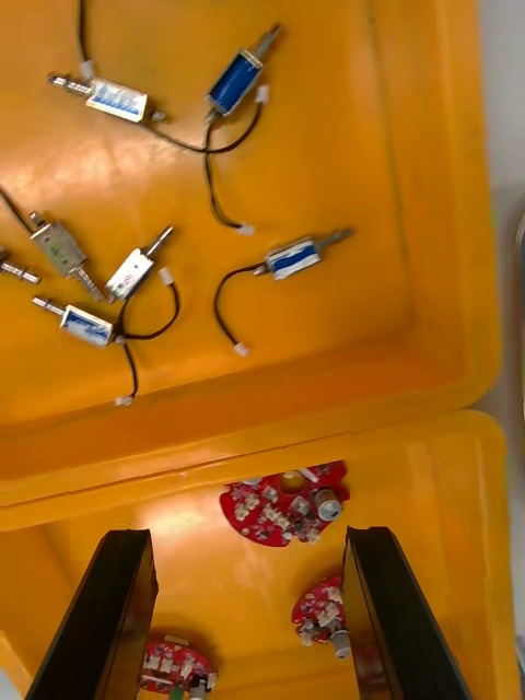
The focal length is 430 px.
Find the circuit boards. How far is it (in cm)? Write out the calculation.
Location: (284, 503)
Opposite edges: (229, 521), (349, 496)
Size in the image = √((349 - 229)² + (521 - 496)²) = 123 px
True size ≈ 8.8 cm
Distance from the camera = focal length · true size / size in the image = 430 · 8.8 / 123 = 30.8 cm
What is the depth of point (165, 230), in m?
0.25
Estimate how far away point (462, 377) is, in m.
0.21
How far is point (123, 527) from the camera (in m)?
0.33
